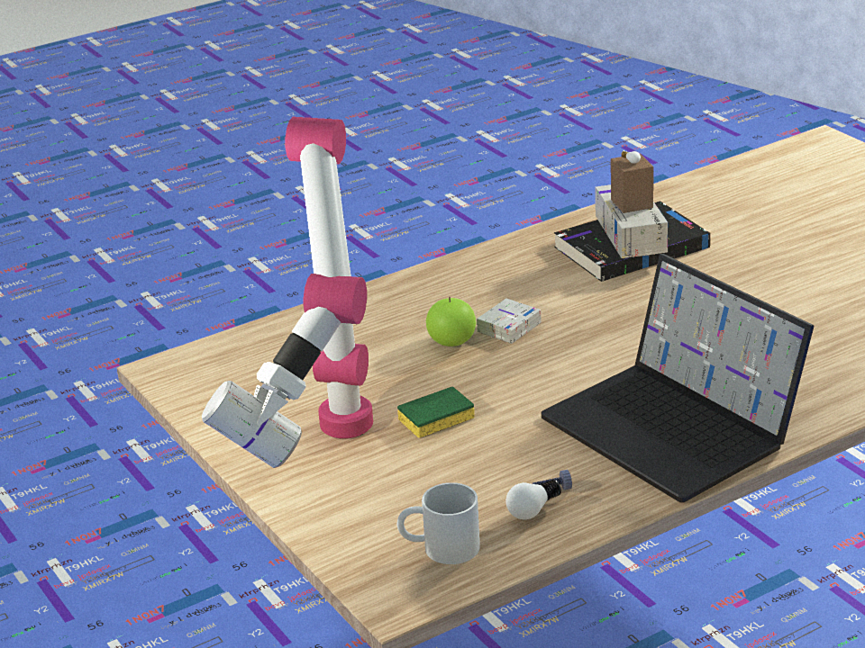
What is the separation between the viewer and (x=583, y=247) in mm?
3167

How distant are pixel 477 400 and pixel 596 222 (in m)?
0.594

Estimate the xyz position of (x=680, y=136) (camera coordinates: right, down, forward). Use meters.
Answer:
(0.824, -0.623, 5.834)

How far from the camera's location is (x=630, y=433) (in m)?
2.672

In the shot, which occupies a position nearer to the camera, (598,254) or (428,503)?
(428,503)

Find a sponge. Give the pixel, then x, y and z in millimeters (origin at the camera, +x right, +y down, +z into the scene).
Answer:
(435, 411), at (5, 136, 2728)

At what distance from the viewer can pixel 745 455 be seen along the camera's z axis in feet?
8.544

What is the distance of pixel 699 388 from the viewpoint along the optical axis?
8.992 ft

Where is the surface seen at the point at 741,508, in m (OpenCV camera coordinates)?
(0.707, 0.424, 4.028)

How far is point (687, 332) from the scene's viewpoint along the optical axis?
9.025ft

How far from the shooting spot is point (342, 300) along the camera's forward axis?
7.680 ft

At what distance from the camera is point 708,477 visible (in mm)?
2562

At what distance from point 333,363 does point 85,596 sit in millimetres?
1462

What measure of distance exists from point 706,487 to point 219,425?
0.724 metres

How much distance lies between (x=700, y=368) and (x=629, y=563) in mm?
1229

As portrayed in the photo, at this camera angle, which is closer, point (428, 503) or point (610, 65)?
point (428, 503)

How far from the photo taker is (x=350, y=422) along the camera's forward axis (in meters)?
2.705

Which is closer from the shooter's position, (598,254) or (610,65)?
(598,254)

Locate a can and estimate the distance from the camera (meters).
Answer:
(243, 427), 2.318 meters
